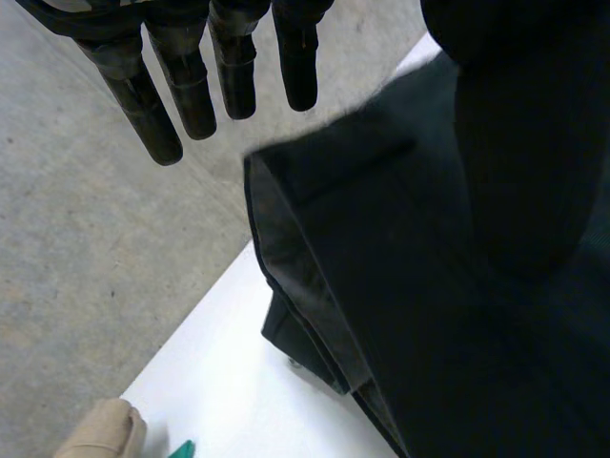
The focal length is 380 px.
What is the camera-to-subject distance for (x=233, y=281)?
50.1 centimetres

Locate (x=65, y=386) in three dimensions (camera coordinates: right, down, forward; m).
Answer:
(-0.316, 0.203, 0.487)

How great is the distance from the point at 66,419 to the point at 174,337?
167 millimetres

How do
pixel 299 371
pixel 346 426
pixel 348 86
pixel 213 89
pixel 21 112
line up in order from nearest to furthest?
pixel 346 426, pixel 299 371, pixel 21 112, pixel 213 89, pixel 348 86

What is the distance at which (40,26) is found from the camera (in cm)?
47.6

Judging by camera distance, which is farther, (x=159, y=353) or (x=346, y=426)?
(x=159, y=353)

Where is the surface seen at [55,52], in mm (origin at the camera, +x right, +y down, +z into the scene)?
(-326, -235, 483)

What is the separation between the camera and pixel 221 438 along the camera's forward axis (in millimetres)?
256

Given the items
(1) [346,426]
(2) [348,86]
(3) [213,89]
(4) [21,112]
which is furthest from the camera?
(2) [348,86]

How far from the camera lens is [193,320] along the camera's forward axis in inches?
20.26

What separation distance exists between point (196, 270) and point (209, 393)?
0.888ft

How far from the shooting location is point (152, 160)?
0.535m

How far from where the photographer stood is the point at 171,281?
21.50 inches

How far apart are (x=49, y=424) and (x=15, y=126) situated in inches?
15.02

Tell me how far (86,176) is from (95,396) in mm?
297

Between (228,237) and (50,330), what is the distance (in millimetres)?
263

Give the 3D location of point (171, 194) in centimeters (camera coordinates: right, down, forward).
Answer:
(-19.7, -5.6, 54.7)

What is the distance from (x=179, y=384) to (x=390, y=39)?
0.703 metres

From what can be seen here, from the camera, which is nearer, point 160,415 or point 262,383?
point 262,383

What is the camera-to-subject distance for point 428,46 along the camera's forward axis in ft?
2.200

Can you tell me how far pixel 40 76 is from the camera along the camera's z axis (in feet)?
1.559

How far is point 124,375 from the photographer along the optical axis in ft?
1.697

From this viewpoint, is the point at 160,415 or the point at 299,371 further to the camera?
the point at 160,415
